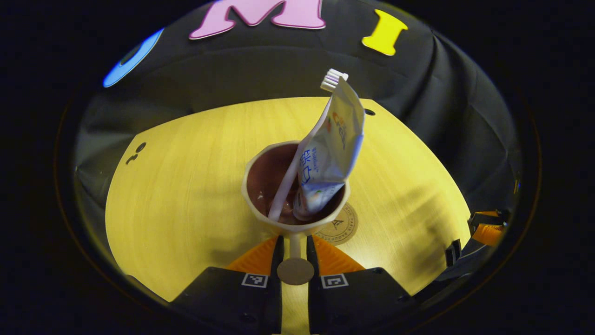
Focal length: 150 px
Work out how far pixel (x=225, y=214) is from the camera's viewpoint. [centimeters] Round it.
21 centimeters.
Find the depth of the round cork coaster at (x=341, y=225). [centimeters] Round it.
21 centimeters.
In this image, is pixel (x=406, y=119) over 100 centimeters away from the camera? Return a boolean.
False
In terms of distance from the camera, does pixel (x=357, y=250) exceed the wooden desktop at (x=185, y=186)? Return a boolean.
False
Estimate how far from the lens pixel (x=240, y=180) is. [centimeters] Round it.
25 centimeters.
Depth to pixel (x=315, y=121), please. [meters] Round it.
0.38 meters.
